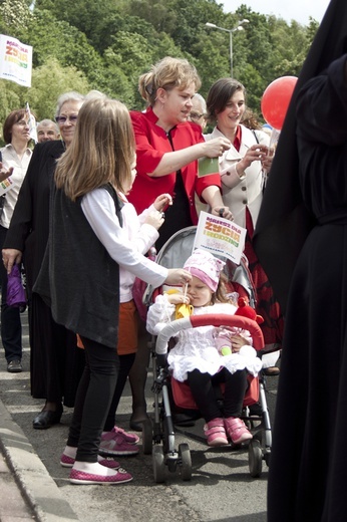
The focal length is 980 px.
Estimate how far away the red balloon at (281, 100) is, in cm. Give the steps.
Edge pixels: (290, 76), (273, 128)
Actual span ≈ 30.8 cm
Apparent span = √((290 − 273)² + (128 − 76)²) = 55 px
Distance = focal length × actual span ÷ apparent span = 980 × 30.8 ÷ 55 = 548.8 cm
